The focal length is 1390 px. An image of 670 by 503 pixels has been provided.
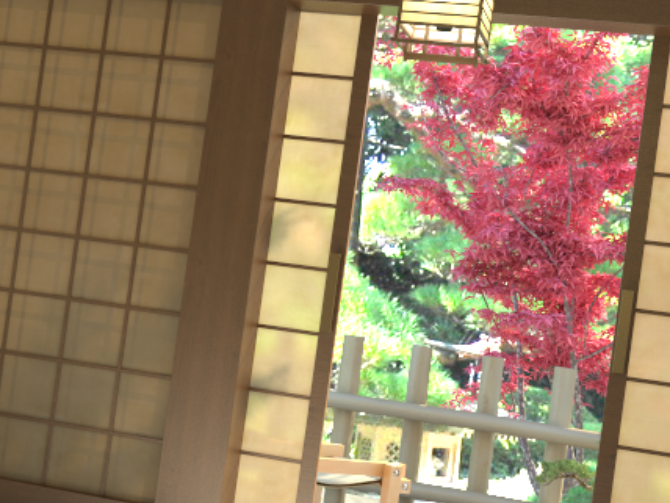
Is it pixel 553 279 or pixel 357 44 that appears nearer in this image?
pixel 357 44

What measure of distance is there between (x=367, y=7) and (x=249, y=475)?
1858 millimetres

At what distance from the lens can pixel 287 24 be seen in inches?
209

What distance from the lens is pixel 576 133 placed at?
25.7ft

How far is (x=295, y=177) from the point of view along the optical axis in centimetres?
545

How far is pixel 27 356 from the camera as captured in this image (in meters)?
5.52

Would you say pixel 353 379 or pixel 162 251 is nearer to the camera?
pixel 162 251

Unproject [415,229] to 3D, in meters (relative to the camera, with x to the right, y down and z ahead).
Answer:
(0.65, -0.18, 11.41)

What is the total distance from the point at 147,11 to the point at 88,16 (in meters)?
0.25

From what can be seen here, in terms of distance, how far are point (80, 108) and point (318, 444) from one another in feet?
5.38

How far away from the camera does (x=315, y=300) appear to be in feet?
17.7

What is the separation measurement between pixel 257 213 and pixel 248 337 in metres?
0.48

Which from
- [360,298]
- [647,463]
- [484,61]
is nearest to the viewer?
[484,61]

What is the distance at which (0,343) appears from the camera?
5558mm

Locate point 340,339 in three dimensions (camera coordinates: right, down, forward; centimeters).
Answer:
(4, 72, 1137)

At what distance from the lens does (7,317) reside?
555 cm

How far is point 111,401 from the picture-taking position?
544 cm

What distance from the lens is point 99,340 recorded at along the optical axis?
547cm

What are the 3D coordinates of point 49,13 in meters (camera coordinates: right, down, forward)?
(-1.16, -0.97, 5.60)

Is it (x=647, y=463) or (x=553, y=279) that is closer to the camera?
(x=647, y=463)

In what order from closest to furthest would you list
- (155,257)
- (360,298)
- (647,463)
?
(647,463) → (155,257) → (360,298)

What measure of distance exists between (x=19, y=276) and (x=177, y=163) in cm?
81

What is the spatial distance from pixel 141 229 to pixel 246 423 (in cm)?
87
